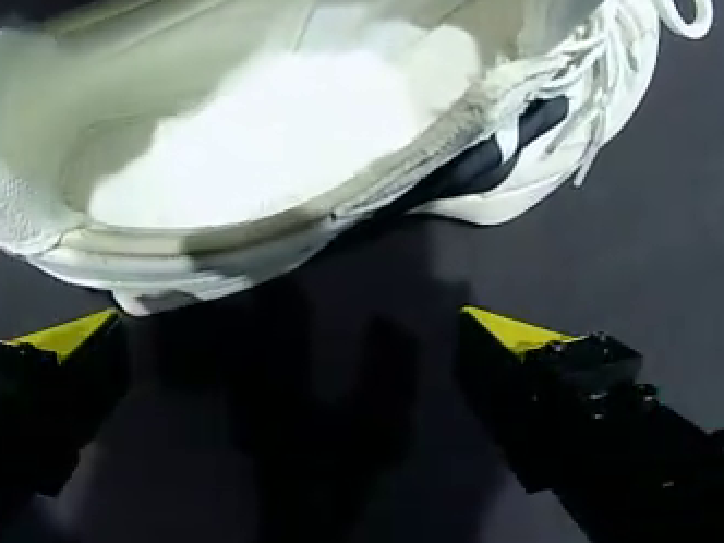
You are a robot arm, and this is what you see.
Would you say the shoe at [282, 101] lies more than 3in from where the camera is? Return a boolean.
true
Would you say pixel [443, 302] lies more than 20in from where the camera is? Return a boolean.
false
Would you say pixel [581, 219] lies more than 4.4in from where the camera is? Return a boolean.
true
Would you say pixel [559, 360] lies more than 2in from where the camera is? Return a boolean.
true
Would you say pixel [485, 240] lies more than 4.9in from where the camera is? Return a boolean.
true
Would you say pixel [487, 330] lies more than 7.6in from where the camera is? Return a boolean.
false
